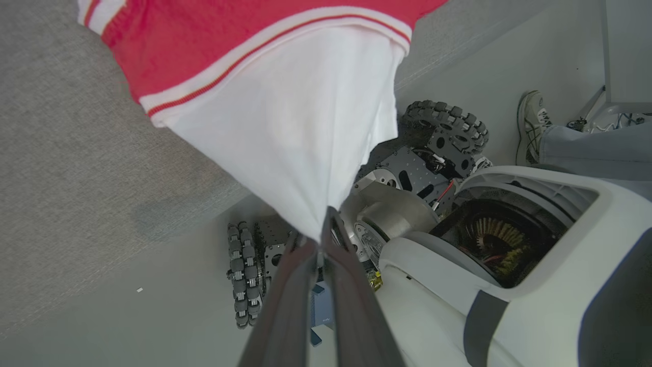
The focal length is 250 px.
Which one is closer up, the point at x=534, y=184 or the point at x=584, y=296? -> The point at x=584, y=296.
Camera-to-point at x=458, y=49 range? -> 29.1 cm.
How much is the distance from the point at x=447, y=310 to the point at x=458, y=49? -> 29.0 cm.
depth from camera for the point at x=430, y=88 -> 63.6 cm.
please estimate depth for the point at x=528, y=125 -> 86.3 cm.
